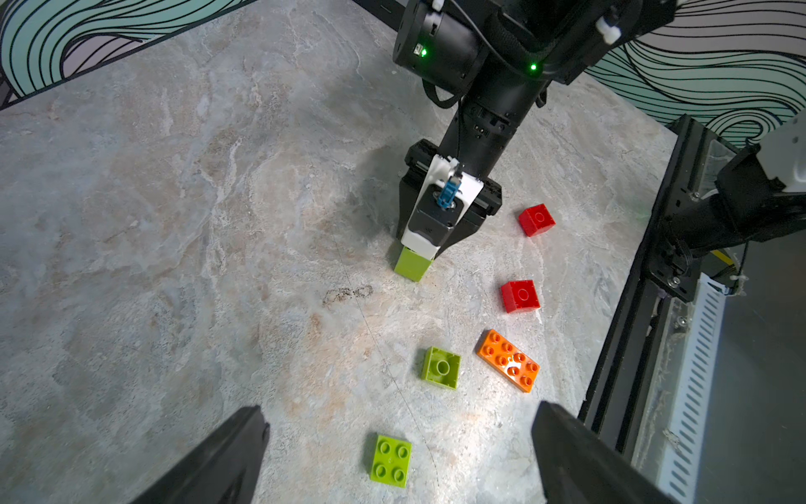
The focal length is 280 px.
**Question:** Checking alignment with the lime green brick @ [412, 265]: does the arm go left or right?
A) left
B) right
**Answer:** B

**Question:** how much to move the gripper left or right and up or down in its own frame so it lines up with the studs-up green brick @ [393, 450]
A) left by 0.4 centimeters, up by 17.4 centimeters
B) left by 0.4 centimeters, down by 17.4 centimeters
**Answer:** B

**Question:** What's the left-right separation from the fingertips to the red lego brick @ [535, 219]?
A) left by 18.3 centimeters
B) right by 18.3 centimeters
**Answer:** B

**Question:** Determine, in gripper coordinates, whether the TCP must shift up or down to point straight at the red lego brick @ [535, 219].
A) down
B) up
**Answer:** A

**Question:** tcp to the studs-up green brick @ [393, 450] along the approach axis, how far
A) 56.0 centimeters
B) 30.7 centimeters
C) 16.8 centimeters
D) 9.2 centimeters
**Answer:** D

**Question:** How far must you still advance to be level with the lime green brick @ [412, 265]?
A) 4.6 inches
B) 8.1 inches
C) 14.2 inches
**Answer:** B

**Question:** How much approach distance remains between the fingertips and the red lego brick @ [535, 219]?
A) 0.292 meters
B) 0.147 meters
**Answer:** A

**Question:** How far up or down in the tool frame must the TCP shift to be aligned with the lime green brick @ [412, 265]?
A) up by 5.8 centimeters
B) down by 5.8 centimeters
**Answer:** B

